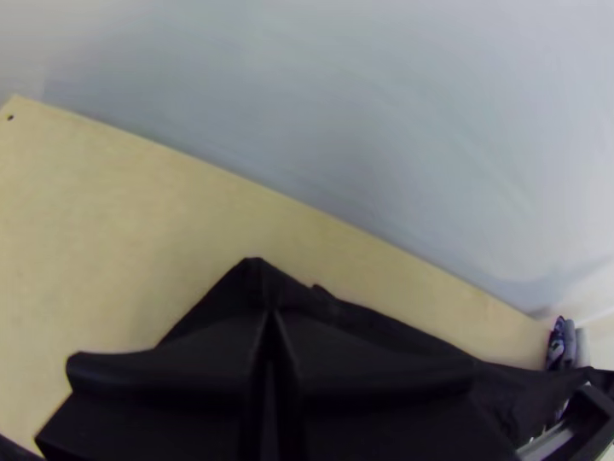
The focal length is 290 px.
quick q: point x=359, y=142 farther from cam than point x=217, y=10? Reply YES or NO. YES.
Tell me the distance from the viewpoint to point x=99, y=78. 21.4 cm.
Give the depth of point x=328, y=154 relative to the camera. 29.4 cm.
How far back from point x=243, y=336 is point x=68, y=212 along the optical axis? 9.1 cm.
Estimate the camera's range to point x=96, y=213. 16.8 cm.
What distance is there between point x=359, y=142 and point x=96, y=213? 23.9 cm.
